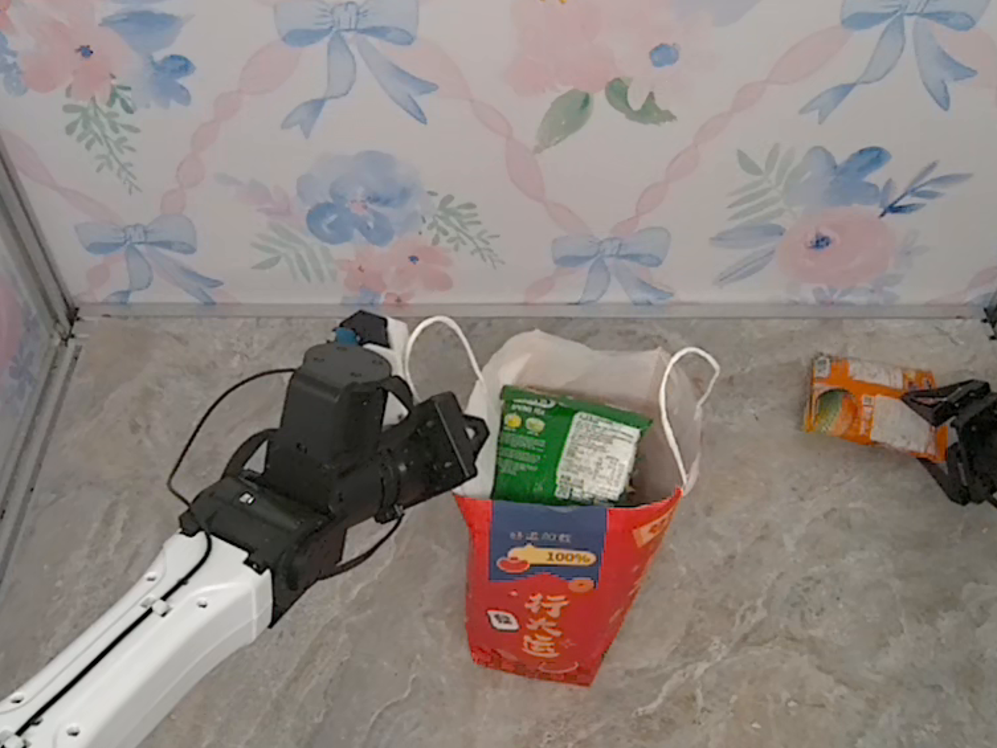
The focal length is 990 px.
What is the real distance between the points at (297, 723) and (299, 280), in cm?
56.4
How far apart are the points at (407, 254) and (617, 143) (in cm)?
28.9
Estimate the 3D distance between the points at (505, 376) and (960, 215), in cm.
65.2
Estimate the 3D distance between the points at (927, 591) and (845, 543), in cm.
8.9
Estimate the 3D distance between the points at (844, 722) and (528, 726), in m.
0.289
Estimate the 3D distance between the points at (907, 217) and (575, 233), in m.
0.390
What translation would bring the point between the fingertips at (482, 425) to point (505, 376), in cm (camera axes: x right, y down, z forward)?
2.0, -4.2, 5.2
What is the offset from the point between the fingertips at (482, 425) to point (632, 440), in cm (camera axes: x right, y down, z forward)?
12.1, 1.2, -1.0
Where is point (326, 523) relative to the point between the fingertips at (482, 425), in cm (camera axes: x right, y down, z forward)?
-9.6, 5.7, -20.8
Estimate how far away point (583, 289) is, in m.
1.255
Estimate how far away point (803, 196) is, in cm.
114.5
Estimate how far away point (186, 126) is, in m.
1.070
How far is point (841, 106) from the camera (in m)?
1.056
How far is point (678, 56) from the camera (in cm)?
101.5
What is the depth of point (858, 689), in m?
0.929
